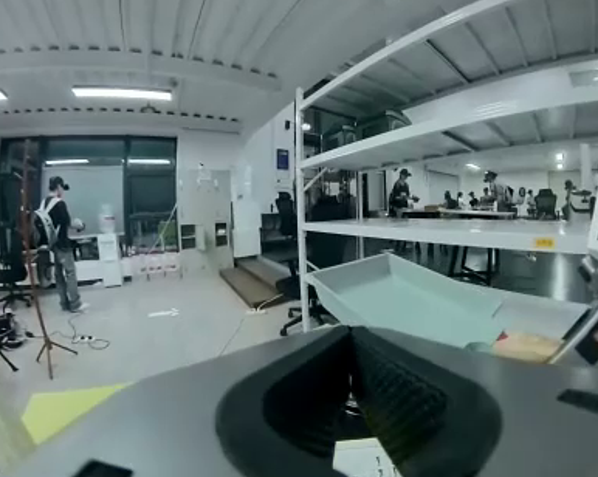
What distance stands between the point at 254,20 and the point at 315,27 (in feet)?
1.921

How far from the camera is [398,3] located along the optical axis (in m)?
1.145

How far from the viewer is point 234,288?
10.485ft

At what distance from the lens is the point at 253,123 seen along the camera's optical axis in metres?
3.984

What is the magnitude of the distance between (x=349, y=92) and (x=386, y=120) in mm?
384

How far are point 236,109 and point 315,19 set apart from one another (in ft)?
8.183

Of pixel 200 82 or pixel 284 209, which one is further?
pixel 284 209

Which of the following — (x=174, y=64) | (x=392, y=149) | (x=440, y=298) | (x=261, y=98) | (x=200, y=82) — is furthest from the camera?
(x=261, y=98)

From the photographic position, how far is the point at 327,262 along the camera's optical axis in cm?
227.3

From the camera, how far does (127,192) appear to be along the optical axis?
3.833m

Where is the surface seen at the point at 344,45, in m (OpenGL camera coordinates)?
(0.378, 1.881, -1.813)

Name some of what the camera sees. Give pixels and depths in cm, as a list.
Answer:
- pan (408, 298): 31.6 cm

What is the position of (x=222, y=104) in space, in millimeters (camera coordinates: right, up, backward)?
(-1361, 2207, -3565)

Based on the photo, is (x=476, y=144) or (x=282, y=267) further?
(x=282, y=267)

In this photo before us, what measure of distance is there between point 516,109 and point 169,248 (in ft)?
15.643

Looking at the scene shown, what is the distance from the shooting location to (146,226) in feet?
13.127

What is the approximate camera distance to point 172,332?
219.9 cm

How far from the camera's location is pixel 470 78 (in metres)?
0.927
